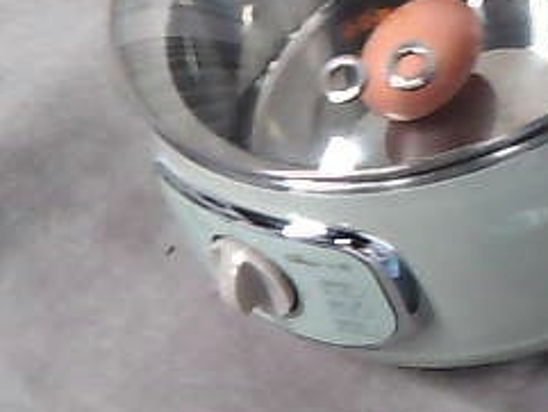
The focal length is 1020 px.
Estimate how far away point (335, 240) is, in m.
0.342
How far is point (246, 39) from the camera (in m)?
0.450
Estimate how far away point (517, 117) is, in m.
0.459
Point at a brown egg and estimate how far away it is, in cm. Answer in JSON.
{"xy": [421, 48], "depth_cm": 41.1}
